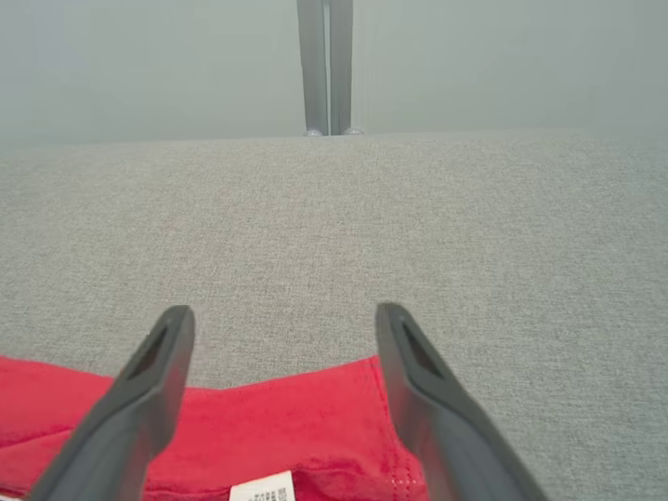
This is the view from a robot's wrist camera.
Estimate depth: the label at column 258, row 500. (Unit: inches) Return JSON.
=> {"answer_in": 6.5}
What's the camera's distance to the spot at column 640, row 170 in inches? Return JSON.
=> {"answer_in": 15.9}
What's the z-distance of the spot at column 484, row 211 from the camera in inches? Return JSON.
=> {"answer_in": 13.9}
Compare the depth of the spot at column 286, row 142 and the spot at column 229, row 415; which is closer to the camera? Return JSON.
=> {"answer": "spot at column 229, row 415"}
Which is at a greater distance from the camera, the spot at column 174, row 136 or the spot at column 341, row 181? Return JSON.
=> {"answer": "spot at column 174, row 136"}
Estimate the camera's range to the spot at column 102, row 464. (Unit: inches) Return JSON.
=> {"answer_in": 2.5}
